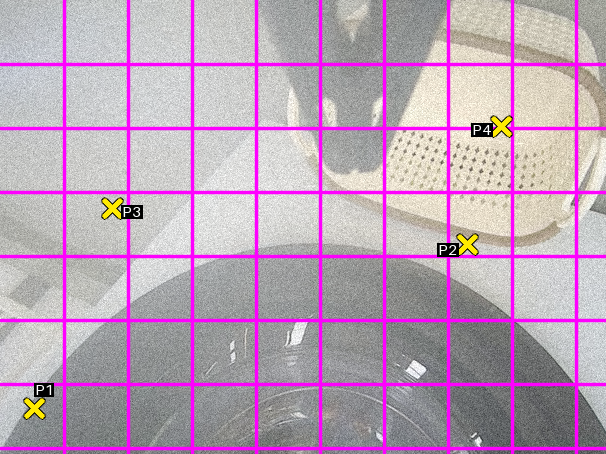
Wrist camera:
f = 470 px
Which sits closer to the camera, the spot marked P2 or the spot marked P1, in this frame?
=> The spot marked P1.
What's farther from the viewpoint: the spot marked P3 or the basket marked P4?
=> The spot marked P3.
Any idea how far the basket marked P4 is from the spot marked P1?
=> 529 millimetres.
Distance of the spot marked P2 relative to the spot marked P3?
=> 917 millimetres.
